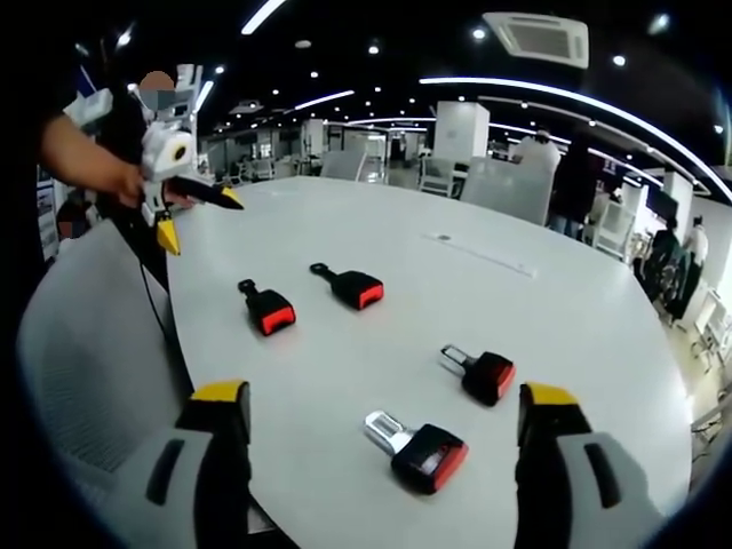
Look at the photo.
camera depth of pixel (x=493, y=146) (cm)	541.4
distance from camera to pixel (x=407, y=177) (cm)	574.9
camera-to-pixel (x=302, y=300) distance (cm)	34.9
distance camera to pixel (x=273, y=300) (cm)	29.3
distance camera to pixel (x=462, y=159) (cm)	439.2
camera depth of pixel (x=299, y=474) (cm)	14.0
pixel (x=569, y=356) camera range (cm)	24.9
